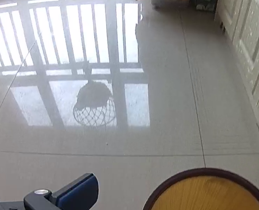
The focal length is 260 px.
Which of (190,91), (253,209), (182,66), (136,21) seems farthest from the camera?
(136,21)

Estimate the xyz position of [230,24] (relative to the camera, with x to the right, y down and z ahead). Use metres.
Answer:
(0.465, -0.393, 1.138)

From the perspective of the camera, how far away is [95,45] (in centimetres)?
127.6

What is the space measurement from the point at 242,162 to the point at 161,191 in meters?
0.438

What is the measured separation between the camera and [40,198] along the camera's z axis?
0.094 meters

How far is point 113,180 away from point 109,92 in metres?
0.387

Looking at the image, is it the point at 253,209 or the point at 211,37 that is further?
the point at 211,37

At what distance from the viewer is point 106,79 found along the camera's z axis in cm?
108.8

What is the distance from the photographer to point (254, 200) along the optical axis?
43.2cm

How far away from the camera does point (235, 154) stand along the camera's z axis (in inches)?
31.17

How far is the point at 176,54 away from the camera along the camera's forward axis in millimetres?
1187

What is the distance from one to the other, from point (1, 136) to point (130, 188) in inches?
21.07

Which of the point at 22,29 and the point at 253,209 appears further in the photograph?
the point at 22,29

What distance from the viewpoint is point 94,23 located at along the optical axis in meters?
1.436

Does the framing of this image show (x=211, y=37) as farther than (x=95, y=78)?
Yes

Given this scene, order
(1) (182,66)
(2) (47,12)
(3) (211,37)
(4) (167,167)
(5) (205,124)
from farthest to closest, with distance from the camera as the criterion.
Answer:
(2) (47,12) → (3) (211,37) → (1) (182,66) → (5) (205,124) → (4) (167,167)

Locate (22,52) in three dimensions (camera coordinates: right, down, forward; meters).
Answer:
(-0.573, -0.274, 1.282)

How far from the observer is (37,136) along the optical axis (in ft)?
2.946

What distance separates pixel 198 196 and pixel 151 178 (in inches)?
9.57

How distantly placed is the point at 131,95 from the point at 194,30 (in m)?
0.599

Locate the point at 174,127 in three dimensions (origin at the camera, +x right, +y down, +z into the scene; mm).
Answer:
(153, 80, 889)

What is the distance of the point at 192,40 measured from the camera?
1.272 meters

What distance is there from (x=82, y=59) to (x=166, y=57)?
15.49 inches
